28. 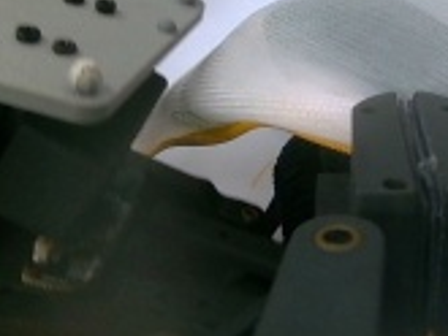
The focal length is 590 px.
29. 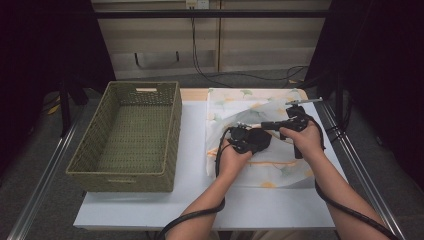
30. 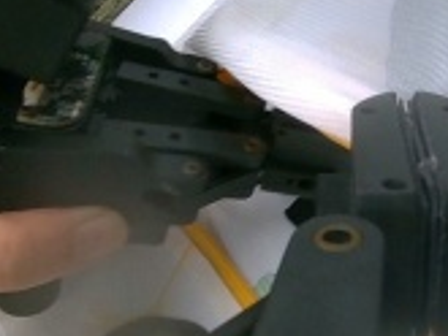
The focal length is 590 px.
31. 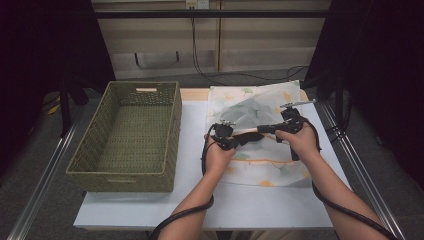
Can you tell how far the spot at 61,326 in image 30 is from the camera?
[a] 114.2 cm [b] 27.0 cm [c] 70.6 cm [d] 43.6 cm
[b] 27.0 cm
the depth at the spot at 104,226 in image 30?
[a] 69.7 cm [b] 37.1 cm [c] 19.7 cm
[c] 19.7 cm
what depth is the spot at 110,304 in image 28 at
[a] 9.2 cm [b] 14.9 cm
[b] 14.9 cm
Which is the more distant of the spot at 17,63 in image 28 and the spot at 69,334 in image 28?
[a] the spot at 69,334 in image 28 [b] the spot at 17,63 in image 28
[a] the spot at 69,334 in image 28
